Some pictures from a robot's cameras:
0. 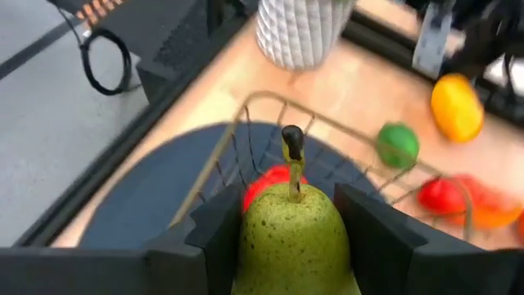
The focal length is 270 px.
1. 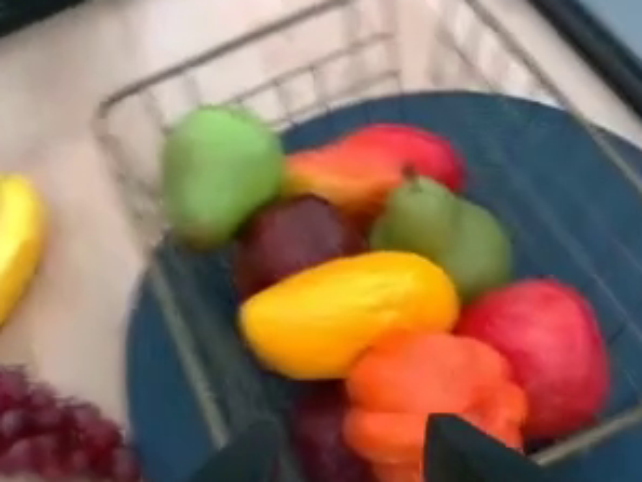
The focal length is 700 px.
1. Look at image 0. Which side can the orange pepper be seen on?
right
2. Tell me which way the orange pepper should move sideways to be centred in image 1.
left
